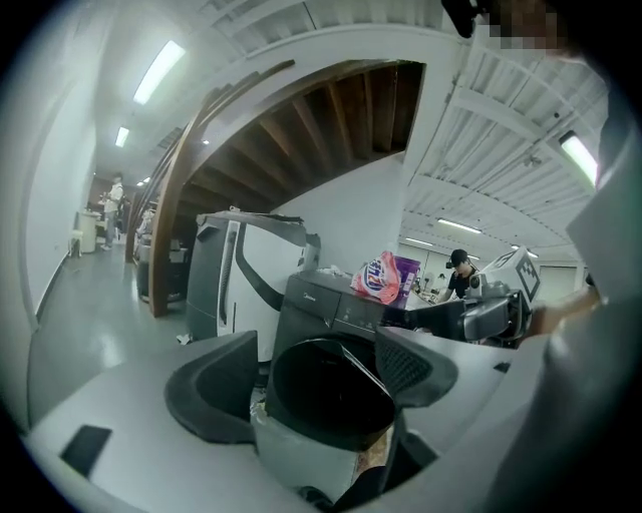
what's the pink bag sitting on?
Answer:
the dark grey appliance
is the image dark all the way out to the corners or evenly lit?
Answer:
corners are black, middle is lit
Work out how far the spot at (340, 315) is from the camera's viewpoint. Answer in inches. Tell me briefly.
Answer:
Maybe 18.3 inches.
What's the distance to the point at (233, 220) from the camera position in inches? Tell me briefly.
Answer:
Close to 29.1 inches.
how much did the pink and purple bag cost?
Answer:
I can't tell its price from the photo.
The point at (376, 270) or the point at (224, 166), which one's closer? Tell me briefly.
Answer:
Should be the point at (376, 270).
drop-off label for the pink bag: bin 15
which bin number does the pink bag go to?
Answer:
The pink bag goes to bin 15.
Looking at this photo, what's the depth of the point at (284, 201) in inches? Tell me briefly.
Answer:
About 80.6 inches.
